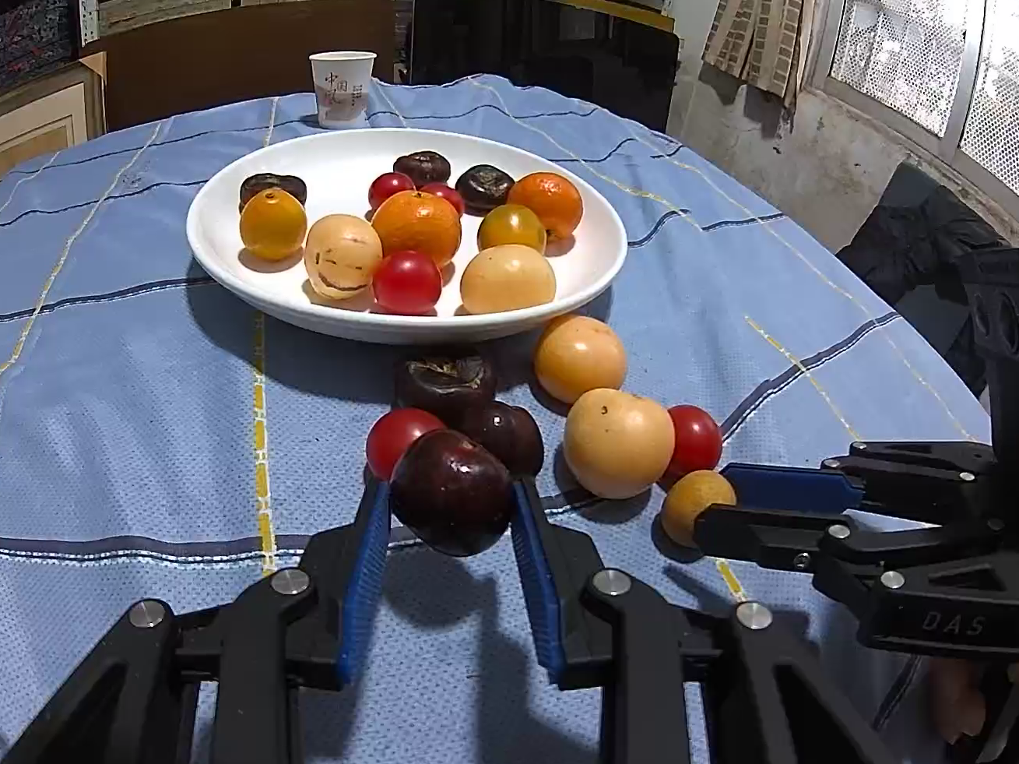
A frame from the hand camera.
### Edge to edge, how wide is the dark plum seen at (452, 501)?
1.2 inches

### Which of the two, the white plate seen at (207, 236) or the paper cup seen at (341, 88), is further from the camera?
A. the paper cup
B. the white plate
A

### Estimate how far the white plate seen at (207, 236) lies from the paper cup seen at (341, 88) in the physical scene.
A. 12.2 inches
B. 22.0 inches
A

